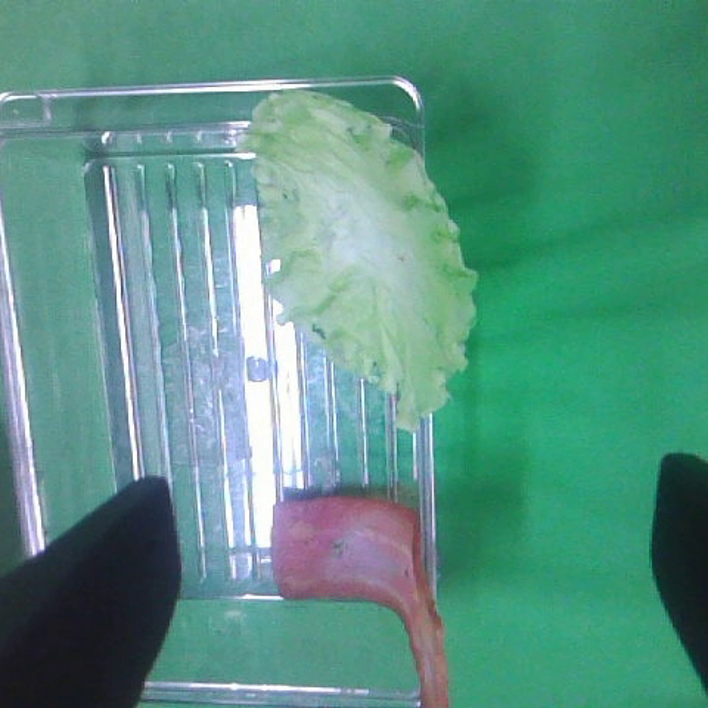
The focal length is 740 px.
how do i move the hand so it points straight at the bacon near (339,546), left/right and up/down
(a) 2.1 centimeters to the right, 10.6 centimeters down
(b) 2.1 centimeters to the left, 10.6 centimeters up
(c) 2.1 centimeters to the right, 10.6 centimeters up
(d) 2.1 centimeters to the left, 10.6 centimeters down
d
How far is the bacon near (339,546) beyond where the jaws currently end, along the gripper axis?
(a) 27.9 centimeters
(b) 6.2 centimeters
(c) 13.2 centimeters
c
